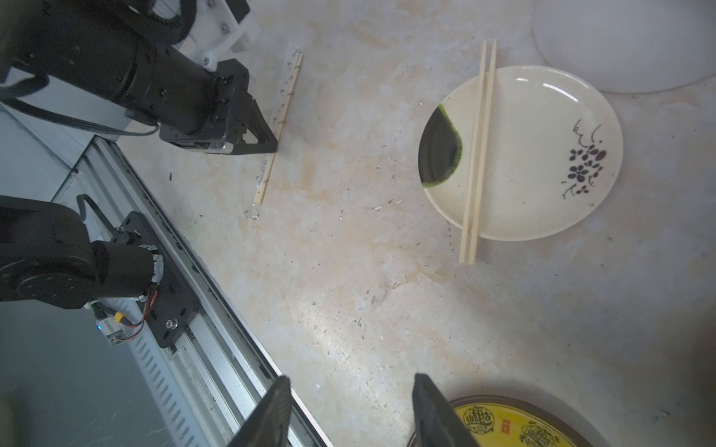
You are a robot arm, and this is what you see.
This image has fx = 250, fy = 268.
Query: The cream plate at [542, 127] vs pixel [102, 45]: is the first one farther from the camera? (yes/no)
Result: Yes.
Query: Pixel [168, 422] vs pixel [481, 89]: is the first one farther from the camera? (yes/no)
Result: Yes.
Query: Pixel [398, 324] vs pixel [185, 342]: is the first one farther from the camera? (yes/no)
Result: No.
